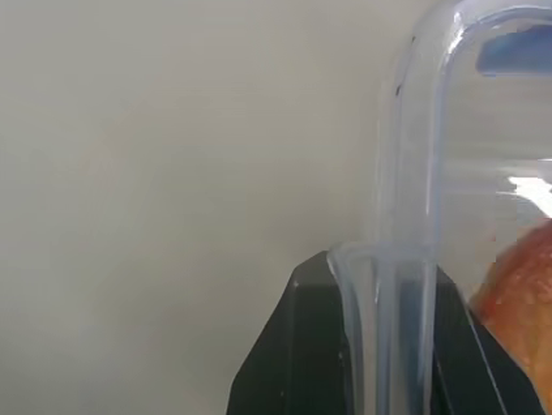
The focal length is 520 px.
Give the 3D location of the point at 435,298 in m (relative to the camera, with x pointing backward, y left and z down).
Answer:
(-0.073, -0.023, 0.013)

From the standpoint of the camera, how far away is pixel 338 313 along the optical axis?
0.238ft

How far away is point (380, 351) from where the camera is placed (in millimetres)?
75

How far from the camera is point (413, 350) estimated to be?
0.069 meters

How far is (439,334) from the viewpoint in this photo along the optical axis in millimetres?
68

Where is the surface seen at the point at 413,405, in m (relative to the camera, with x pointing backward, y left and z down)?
(-0.067, -0.018, 0.027)

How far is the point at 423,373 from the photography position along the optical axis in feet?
0.216

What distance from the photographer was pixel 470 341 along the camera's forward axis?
0.221 feet

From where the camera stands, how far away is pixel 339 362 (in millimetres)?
65

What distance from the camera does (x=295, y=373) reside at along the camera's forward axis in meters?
0.064

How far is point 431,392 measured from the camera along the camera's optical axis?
64 mm

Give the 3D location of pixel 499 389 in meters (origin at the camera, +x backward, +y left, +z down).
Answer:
(-0.062, -0.028, 0.023)
